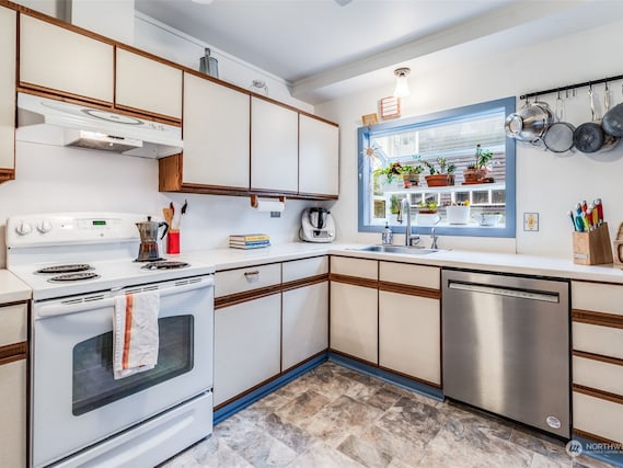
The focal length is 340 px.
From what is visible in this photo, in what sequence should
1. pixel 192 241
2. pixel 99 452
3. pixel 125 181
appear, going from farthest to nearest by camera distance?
1. pixel 192 241
2. pixel 125 181
3. pixel 99 452

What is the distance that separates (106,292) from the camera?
4.52 feet

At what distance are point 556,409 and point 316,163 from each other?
232 centimetres

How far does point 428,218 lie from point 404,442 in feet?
5.41

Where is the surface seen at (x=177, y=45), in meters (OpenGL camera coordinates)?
(-0.94, 1.32, -2.35)

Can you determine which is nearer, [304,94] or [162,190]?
[162,190]

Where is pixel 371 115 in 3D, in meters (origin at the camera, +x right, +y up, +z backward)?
(0.53, 1.05, -3.07)

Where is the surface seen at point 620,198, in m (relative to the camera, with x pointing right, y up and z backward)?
(1.80, 0.21, -2.08)

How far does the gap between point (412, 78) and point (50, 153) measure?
104 inches

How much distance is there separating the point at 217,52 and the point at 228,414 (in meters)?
2.56

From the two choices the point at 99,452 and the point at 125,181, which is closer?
the point at 99,452

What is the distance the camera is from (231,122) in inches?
90.7

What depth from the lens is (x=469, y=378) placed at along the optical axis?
2050 mm

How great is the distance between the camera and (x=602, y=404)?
1662mm

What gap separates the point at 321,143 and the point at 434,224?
121cm

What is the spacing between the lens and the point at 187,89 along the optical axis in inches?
80.9

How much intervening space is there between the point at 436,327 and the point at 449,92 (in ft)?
5.92

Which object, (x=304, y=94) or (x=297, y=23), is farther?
(x=304, y=94)

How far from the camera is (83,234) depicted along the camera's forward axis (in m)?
1.79

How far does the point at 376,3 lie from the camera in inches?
81.8

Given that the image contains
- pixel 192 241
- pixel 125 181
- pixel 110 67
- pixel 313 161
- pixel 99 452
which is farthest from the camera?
pixel 313 161

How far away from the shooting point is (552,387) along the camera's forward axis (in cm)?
179

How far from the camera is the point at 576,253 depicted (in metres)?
1.94
